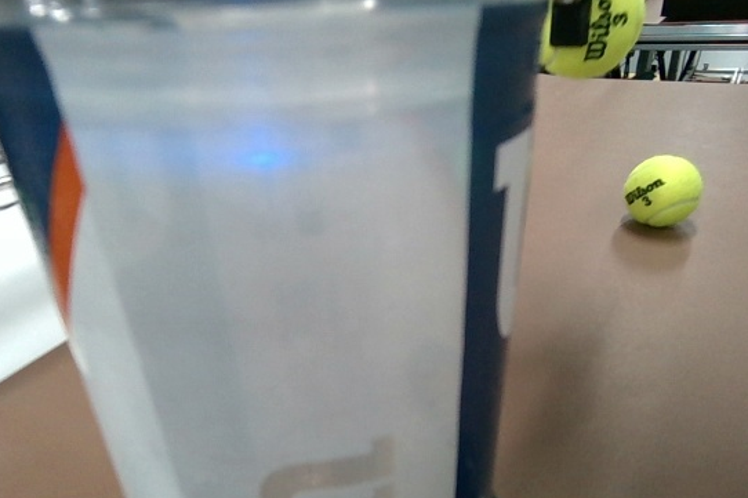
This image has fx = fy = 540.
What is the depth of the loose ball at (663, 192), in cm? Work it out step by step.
Physical size ≈ 7.1 cm
Edge pixels: (656, 155), (671, 227)
Apparent size = √((671 - 656)² + (227 - 155)²) = 74 px
Distance = focal length · physical size / apparent size = 540 · 7.1 / 74 = 51.8 cm
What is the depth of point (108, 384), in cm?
7.1
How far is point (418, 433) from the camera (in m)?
0.08
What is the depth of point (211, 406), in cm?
6.7
